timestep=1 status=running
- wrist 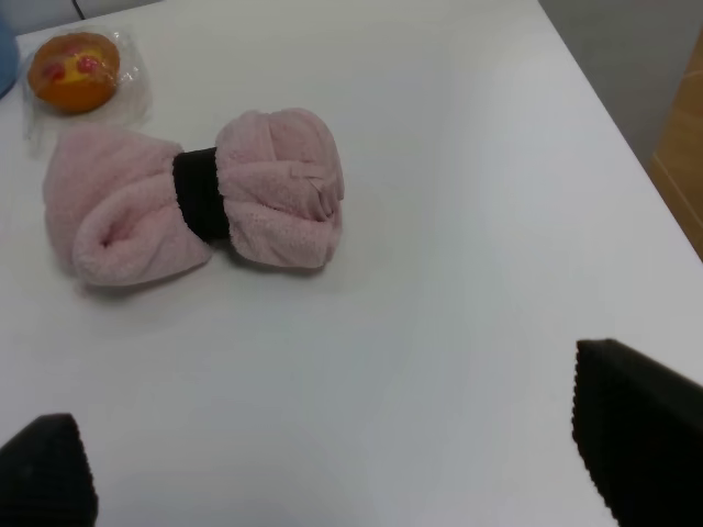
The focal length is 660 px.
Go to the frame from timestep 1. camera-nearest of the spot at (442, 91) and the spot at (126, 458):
The spot at (126, 458)
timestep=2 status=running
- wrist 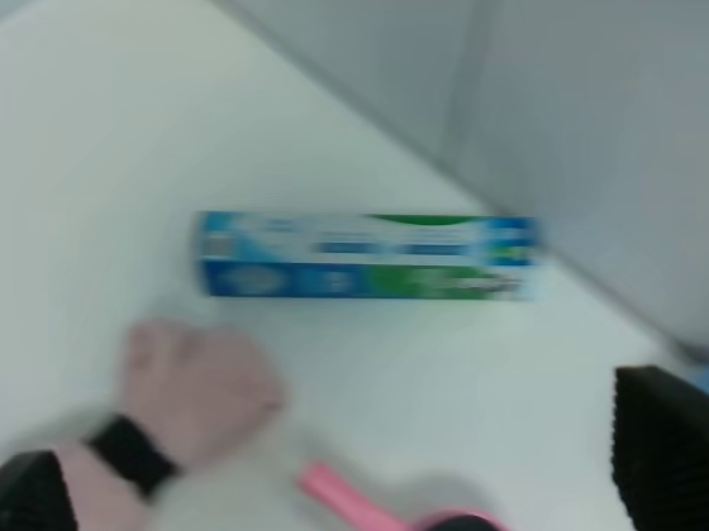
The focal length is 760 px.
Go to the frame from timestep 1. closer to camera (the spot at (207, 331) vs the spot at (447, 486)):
The spot at (447, 486)
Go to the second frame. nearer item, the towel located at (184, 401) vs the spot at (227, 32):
The towel located at (184, 401)
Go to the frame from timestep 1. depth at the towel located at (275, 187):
14 in
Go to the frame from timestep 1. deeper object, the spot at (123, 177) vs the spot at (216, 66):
The spot at (216, 66)
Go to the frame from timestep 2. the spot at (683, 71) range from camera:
16 in
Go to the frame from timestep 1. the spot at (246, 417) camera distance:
14 in
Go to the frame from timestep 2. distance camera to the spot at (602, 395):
21 in
